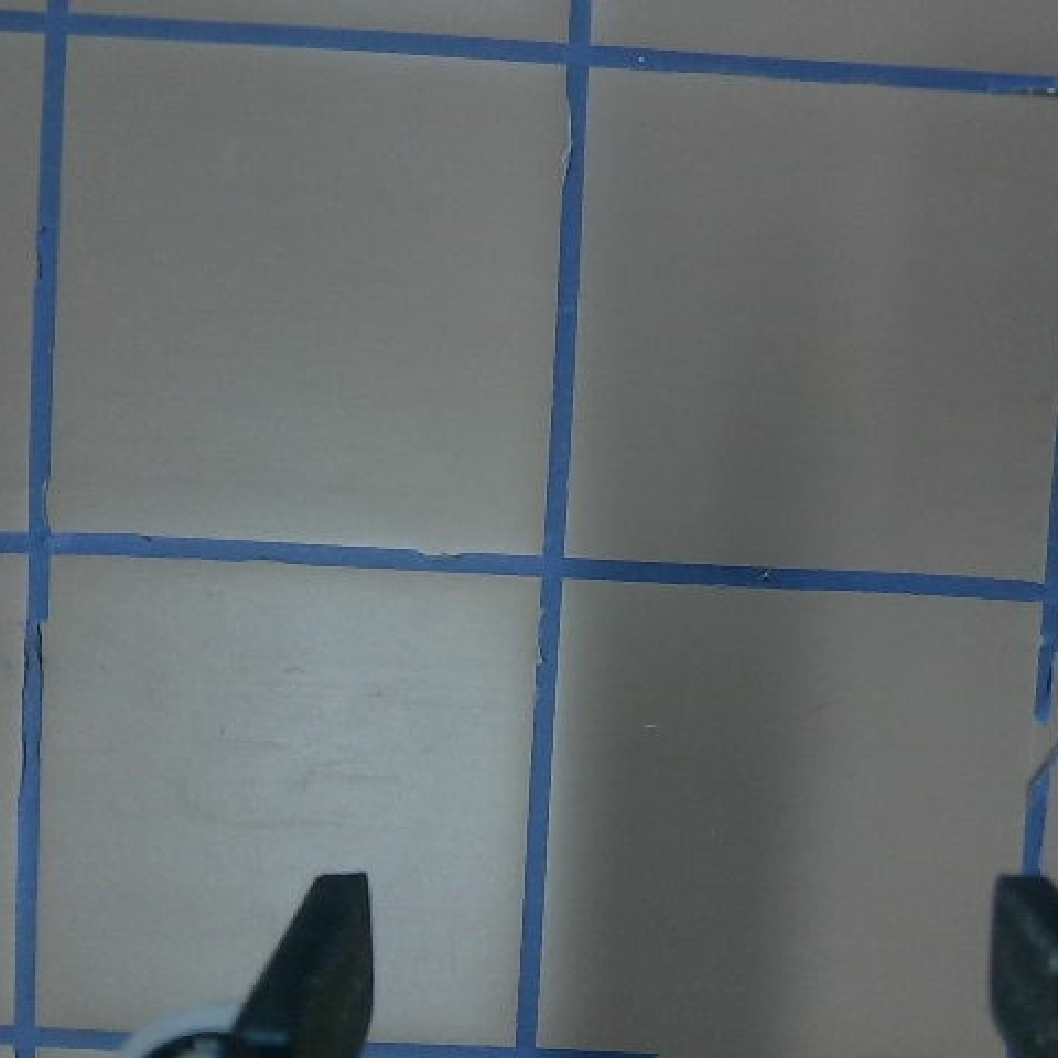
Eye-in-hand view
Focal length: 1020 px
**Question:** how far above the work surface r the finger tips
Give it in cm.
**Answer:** 32.7 cm

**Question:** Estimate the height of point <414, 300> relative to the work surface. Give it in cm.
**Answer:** 0.0 cm

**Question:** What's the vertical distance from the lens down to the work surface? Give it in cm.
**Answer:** 48.4 cm

